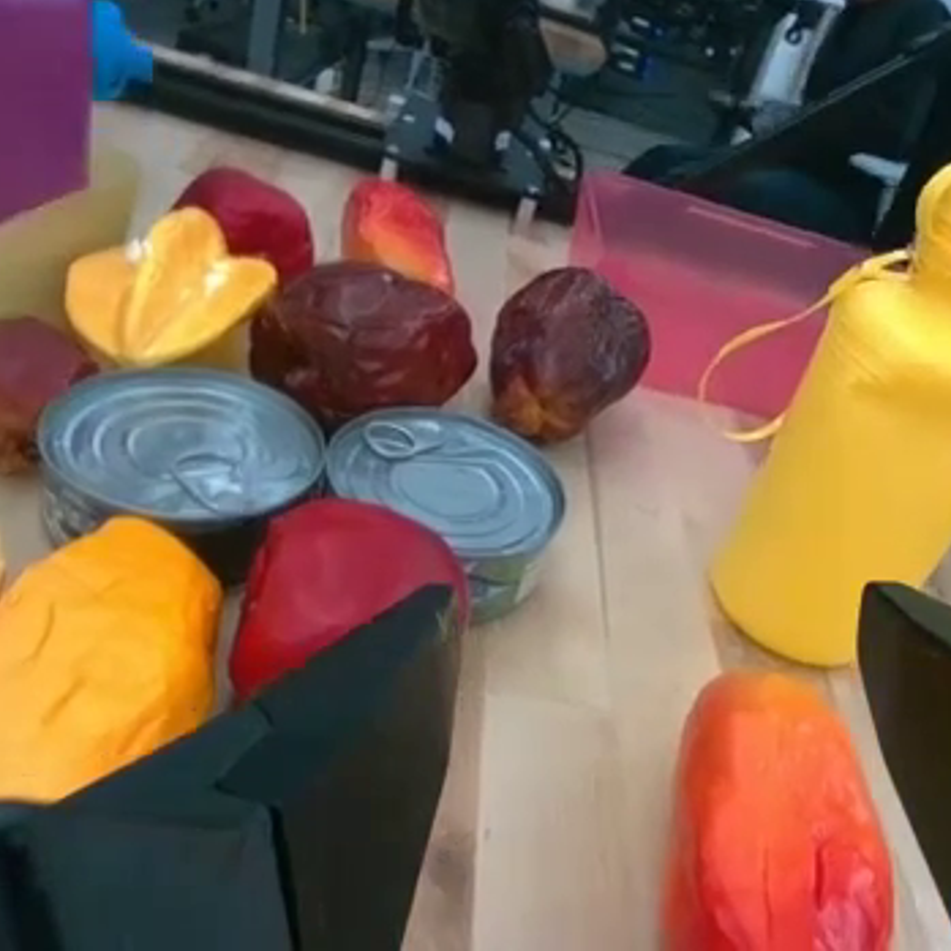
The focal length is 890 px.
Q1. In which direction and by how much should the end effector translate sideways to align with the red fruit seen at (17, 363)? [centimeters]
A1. The sideways correction needed to align the end effector with the red fruit seen at (17, 363) is 19.9 cm left.

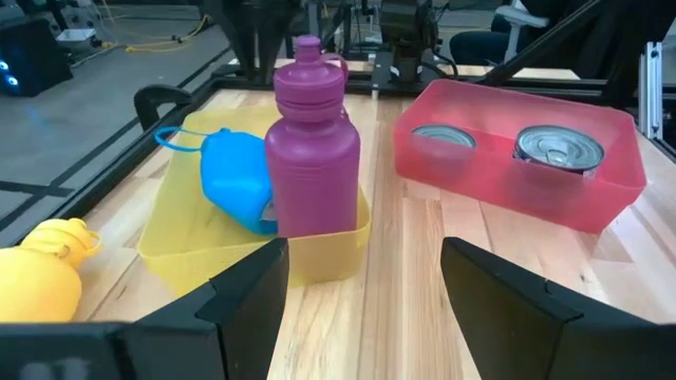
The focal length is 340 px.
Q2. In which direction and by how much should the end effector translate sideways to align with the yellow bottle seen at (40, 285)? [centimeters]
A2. The sideways correction needed to align the end effector with the yellow bottle seen at (40, 285) is 23.5 cm left.

